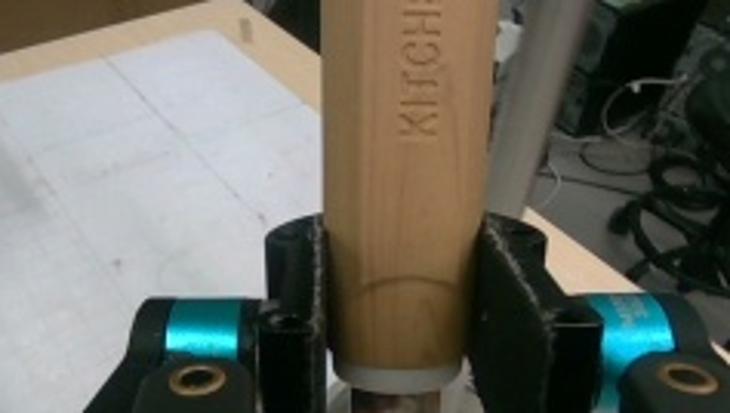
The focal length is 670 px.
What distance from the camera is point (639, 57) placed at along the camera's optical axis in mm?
1711

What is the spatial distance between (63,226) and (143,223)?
6.3cm

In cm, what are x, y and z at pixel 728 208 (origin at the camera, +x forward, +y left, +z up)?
(127.9, -67.3, -0.5)

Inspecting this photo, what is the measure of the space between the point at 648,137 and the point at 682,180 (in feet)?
0.537

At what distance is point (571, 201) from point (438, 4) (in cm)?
162.7

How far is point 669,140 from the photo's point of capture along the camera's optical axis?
1739 millimetres

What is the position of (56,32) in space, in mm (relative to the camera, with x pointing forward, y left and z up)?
(1914, 891, 502)

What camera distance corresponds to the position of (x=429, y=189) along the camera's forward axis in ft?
0.312

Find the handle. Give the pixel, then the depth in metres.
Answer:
[408,78], 0.090 metres

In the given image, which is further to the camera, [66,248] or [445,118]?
[66,248]

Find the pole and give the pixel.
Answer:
[562,35]

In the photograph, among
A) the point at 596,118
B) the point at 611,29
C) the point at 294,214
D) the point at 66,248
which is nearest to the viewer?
the point at 66,248

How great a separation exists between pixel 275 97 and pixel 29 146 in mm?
239

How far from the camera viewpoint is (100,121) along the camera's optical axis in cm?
63.0

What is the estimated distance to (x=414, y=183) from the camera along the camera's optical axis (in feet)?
0.310

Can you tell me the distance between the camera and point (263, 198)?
22.17 inches

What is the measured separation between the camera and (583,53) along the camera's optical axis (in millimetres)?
1697

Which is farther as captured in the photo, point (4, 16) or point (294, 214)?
point (4, 16)

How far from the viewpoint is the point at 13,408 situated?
39.7 centimetres
